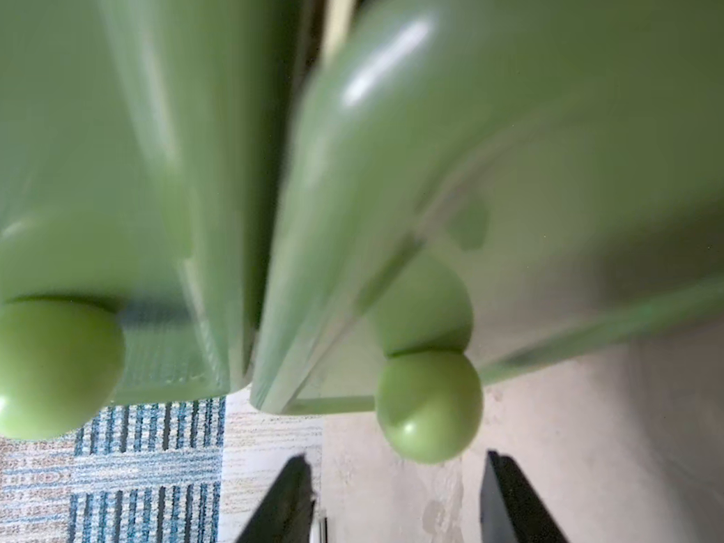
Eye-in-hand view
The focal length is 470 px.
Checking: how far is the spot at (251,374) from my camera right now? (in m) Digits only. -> 0.144
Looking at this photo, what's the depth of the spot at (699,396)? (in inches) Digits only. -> 3.3
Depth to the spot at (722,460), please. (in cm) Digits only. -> 8.1
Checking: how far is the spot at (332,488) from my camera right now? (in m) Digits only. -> 0.441
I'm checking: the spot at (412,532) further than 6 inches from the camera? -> Yes
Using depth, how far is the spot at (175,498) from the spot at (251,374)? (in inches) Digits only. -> 19.2
